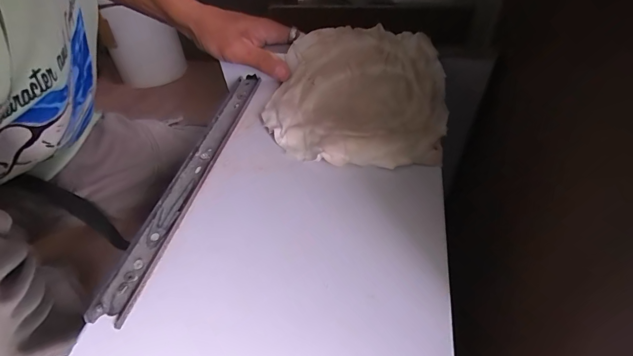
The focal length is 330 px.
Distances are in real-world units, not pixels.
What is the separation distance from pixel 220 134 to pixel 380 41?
0.612 feet

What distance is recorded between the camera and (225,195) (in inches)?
10.72

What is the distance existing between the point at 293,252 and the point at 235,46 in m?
0.229

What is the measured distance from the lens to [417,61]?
0.316 metres

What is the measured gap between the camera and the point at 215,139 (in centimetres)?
31.7

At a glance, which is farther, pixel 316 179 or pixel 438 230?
pixel 316 179

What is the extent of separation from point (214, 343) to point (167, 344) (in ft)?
0.092

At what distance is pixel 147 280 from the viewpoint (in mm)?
221

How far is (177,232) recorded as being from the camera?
0.248 m

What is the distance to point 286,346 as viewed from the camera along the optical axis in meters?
0.192

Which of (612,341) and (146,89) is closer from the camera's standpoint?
(612,341)

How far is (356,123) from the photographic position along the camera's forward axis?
11.62 inches

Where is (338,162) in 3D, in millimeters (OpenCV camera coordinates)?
(19, -14, 278)

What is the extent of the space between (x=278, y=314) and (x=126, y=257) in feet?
0.390

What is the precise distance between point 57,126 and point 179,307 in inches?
7.31

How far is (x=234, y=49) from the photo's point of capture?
340 millimetres

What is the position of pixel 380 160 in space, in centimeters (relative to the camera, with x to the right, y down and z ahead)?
(5.5, -1.5, 27.6)

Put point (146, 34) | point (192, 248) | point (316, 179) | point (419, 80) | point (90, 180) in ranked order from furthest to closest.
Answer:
point (146, 34), point (90, 180), point (419, 80), point (316, 179), point (192, 248)

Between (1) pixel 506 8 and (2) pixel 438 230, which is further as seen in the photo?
(1) pixel 506 8

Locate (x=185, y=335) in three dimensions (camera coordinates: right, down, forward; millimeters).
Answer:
(-81, 97, 202)

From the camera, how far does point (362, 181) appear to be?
0.880 ft

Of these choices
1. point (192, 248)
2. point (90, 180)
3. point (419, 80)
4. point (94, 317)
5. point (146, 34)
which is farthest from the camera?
point (146, 34)

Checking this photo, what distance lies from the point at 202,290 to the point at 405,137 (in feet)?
0.662
